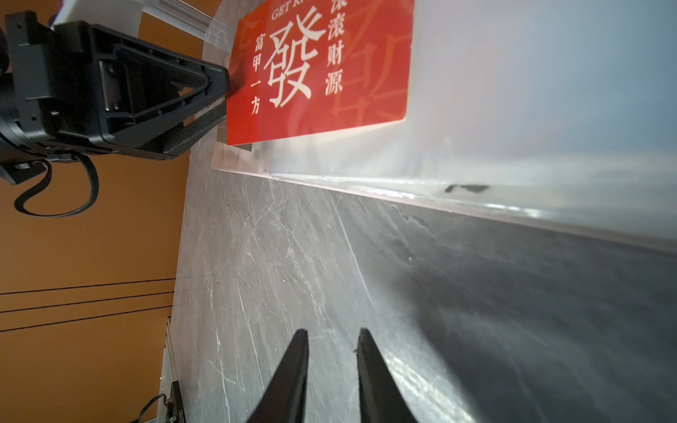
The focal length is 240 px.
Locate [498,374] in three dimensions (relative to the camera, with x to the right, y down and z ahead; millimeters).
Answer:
(56, 52, 79)

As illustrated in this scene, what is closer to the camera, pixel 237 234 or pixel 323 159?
pixel 323 159

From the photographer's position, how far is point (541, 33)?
6.5cm

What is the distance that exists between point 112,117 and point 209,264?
262 millimetres

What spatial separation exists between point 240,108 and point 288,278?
4.86 inches

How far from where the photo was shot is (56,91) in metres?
0.131

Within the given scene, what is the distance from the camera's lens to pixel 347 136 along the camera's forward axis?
4.66 inches

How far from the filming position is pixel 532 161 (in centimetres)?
6.4

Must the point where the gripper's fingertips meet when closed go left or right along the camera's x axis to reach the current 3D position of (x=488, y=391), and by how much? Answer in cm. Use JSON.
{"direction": "right", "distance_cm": 5.3}

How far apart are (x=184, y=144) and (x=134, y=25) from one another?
0.093 m

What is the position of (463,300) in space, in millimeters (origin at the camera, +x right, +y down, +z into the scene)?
(50, 33, 89)

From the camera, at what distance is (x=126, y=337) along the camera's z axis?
601 millimetres

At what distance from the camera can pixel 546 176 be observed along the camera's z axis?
6.2cm

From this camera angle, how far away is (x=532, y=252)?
0.075 metres

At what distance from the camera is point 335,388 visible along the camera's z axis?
136 millimetres

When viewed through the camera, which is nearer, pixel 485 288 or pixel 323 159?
pixel 485 288

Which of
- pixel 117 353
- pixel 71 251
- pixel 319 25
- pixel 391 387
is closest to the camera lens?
pixel 391 387

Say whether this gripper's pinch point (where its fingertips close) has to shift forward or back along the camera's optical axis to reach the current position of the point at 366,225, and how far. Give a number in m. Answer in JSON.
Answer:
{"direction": "forward", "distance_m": 0.033}

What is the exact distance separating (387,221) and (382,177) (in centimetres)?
2.6

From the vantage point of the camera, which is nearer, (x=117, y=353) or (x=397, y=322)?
(x=397, y=322)

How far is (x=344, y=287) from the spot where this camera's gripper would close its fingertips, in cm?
4.3

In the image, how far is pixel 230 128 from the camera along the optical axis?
0.178 m

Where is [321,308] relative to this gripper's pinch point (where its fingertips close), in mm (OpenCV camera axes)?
(-7, 10, 56)

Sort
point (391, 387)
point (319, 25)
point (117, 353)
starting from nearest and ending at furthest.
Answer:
point (391, 387)
point (319, 25)
point (117, 353)

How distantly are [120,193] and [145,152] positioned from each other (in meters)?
0.504

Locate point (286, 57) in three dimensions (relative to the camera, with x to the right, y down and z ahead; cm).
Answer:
(-2.7, -8.4, 14.4)

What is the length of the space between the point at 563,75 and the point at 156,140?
0.777 ft
